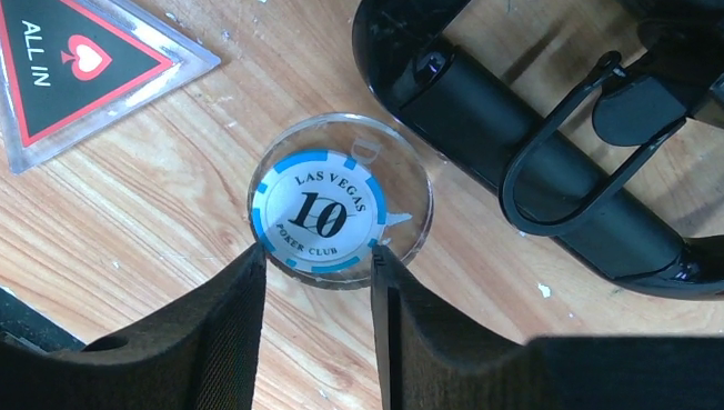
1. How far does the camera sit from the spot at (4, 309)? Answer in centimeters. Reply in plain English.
Roughly 19.2 cm from the viewpoint.
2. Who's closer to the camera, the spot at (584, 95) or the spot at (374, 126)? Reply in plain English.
The spot at (584, 95) sits closer.
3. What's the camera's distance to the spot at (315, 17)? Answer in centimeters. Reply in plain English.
13.1 cm, roughly.
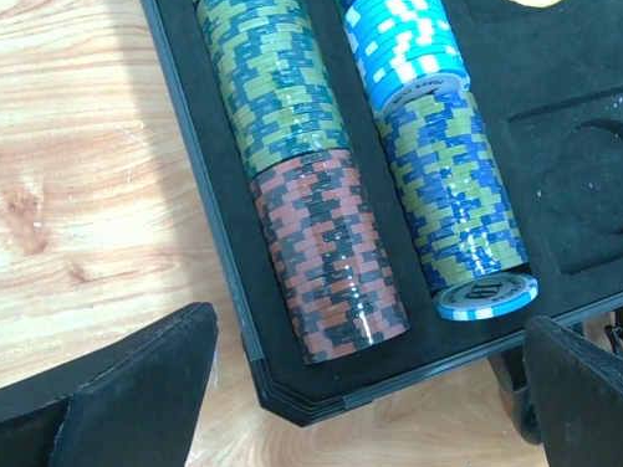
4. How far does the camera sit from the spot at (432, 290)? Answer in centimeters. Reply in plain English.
Roughly 19.1 cm from the viewpoint.
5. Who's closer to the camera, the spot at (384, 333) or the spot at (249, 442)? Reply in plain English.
The spot at (384, 333) sits closer.
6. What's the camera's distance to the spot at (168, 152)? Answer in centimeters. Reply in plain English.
24.5 cm, roughly.
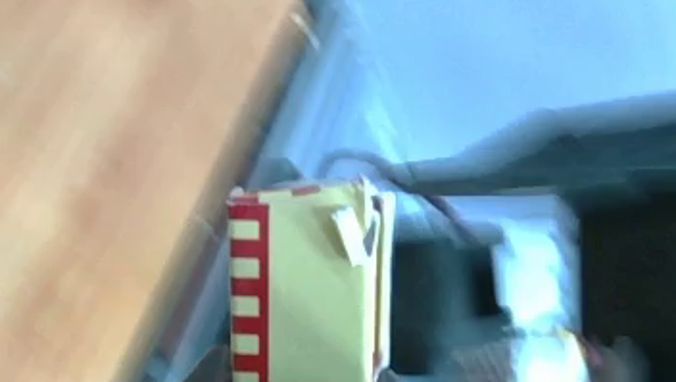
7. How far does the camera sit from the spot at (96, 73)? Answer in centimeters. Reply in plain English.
Roughly 40.6 cm from the viewpoint.
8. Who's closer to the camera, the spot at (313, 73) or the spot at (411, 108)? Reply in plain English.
The spot at (313, 73) sits closer.
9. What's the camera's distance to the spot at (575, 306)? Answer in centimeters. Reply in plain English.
22.8 cm, roughly.
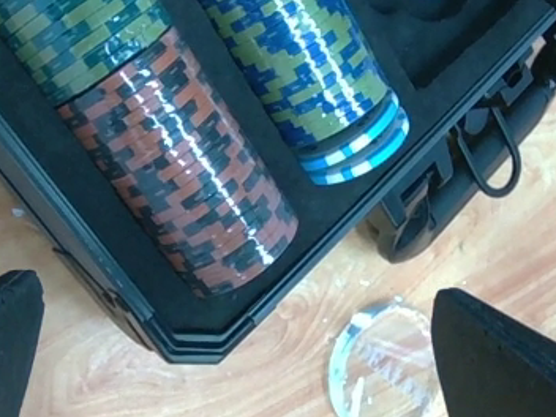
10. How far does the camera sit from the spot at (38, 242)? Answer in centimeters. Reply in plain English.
Roughly 21.8 cm from the viewpoint.
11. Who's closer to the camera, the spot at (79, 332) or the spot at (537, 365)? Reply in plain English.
The spot at (537, 365) sits closer.
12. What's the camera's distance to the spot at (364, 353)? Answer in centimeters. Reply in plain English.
28.8 cm, roughly.
